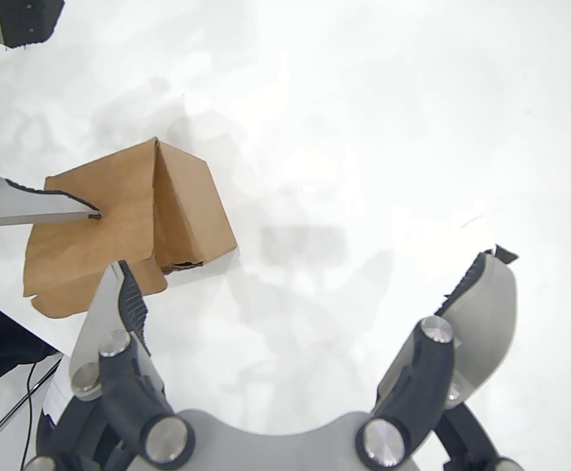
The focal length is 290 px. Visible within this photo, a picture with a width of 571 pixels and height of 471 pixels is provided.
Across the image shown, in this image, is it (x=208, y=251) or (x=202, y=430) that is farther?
(x=208, y=251)

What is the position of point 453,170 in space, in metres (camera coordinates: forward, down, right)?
(0.233, -0.053, 0.134)

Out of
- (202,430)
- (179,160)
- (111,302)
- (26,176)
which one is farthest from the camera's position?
(26,176)

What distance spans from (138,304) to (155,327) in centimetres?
19.1

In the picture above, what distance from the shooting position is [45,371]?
0.754 metres

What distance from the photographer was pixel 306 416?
26.5 centimetres

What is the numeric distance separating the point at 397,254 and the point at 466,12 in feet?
0.656

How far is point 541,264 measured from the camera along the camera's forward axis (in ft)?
0.765

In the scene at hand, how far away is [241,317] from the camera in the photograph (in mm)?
262

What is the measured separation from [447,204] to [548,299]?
0.404 ft

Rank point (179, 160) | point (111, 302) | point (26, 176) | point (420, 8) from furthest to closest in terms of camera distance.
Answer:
point (26, 176)
point (420, 8)
point (179, 160)
point (111, 302)

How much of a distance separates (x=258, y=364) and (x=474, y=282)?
0.225 m

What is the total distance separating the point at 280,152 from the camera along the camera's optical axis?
24.4cm

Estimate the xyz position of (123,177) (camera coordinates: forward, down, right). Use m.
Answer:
(0.162, -0.033, -0.093)

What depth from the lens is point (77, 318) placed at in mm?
277

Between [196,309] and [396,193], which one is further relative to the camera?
[196,309]

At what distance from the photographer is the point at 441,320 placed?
81 mm

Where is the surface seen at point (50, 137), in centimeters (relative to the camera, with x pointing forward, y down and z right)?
(26.1, -9.1, -22.0)

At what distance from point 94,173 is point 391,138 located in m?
0.213

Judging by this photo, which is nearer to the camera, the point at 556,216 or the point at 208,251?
the point at 208,251

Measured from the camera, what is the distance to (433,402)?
0.214 feet

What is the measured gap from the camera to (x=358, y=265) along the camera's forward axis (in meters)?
0.247

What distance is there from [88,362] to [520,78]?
0.323 m
